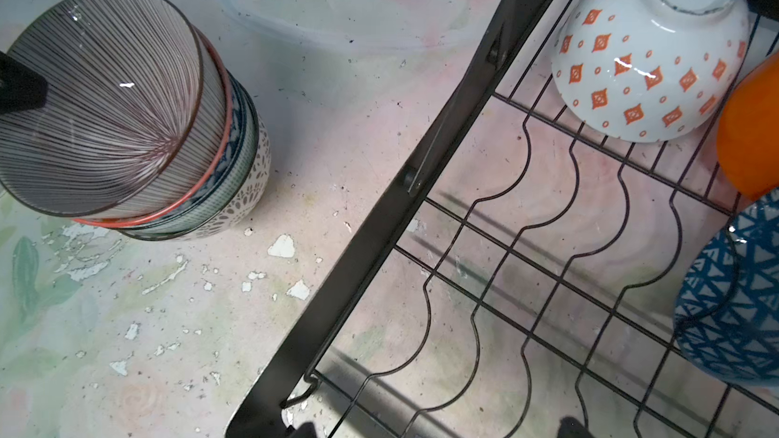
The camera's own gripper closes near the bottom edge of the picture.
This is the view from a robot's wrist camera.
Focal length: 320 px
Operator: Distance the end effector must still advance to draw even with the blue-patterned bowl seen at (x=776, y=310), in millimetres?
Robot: Approx. 88 millimeters
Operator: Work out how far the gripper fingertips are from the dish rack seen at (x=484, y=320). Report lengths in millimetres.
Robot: Approx. 131 millimeters
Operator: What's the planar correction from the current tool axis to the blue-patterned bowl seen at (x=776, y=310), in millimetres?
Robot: 201 millimeters to the right / 23 millimeters down
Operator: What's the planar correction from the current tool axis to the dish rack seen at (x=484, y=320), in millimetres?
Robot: 37 millimeters to the right / 50 millimeters down
